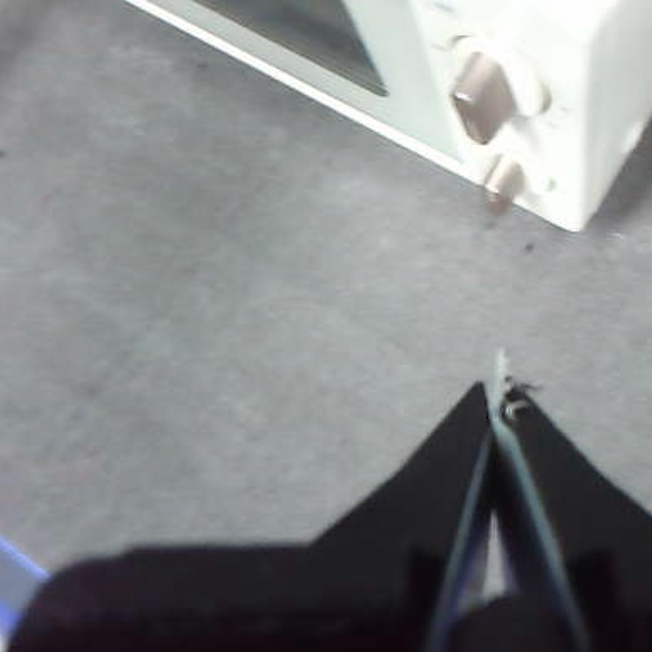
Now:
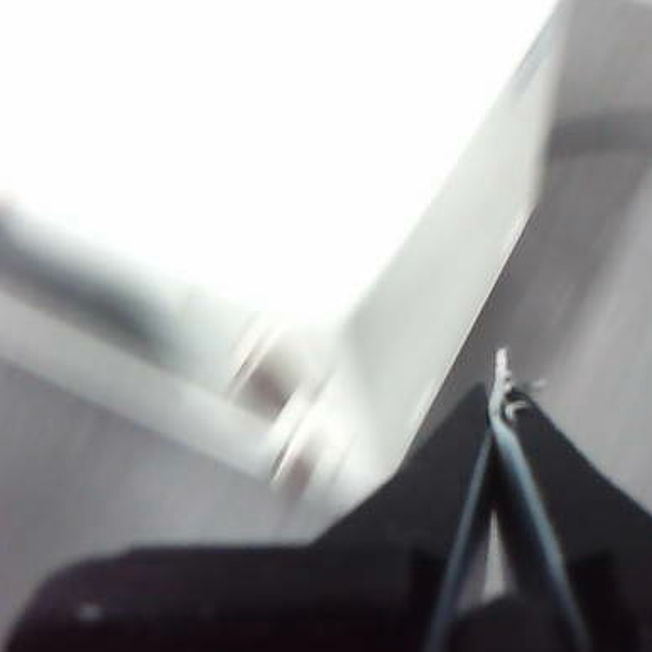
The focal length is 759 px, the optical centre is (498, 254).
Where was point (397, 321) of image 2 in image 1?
[630, 41]
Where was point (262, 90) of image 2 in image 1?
out of view
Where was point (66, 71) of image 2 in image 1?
out of view
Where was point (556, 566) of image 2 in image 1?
on the gripper
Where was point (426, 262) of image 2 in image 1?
out of view
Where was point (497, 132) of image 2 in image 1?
out of view
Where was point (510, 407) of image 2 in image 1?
on the gripper
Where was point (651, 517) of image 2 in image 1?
on the gripper
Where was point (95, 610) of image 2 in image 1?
on the gripper
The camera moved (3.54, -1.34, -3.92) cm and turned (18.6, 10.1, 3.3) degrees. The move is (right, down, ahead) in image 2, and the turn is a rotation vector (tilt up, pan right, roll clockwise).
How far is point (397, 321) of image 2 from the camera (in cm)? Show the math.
Match in image 1: (630, 41)
Lens distortion: small
Corrected for the turn = (630, 41) rotated by (-18.6, -10.1, -3.3) degrees = (487, 291)
Parallax in x = 487 - 397 = 90 px
Pixels from centre = 487 - 498 = -11 px
Depth = (focal length · move right - pixels from centre · move ahead) / parallax = (759 · 3.54 - (-11) · (-3.92)) / 90 = (2686.86 - 43.12) / 90 = 2643.74 / 90 = 29.4 cm
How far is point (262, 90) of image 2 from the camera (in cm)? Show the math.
Match in image 1: out of view, so can't triangulate
Estimated depth ≈ 29.6 cm
